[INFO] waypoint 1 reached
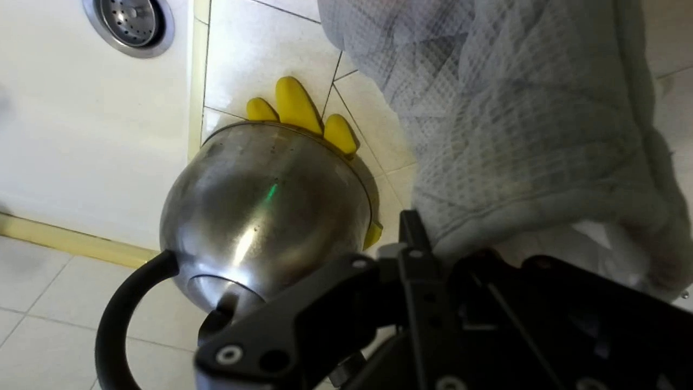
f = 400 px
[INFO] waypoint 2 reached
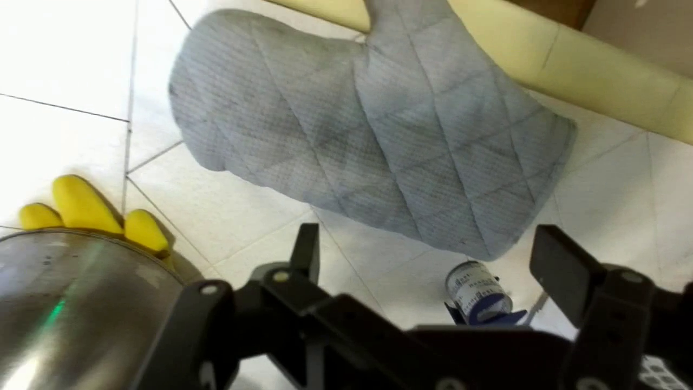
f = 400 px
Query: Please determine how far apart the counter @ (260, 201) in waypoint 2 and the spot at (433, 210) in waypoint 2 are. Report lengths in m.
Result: Looks like 0.154 metres.
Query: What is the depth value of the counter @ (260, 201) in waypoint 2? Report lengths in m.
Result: Roughly 0.338 metres.
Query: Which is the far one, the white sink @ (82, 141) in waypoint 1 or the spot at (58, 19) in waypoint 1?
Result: Farther: the white sink @ (82, 141) in waypoint 1
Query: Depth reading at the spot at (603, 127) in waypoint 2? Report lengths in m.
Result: About 0.379 metres.
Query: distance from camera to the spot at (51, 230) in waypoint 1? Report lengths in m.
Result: The depth is 0.532 metres.
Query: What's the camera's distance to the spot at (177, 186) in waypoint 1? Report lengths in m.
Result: Somewhere near 0.338 metres.
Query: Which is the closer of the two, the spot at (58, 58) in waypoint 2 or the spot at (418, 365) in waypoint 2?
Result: The closer one is the spot at (418, 365) in waypoint 2.
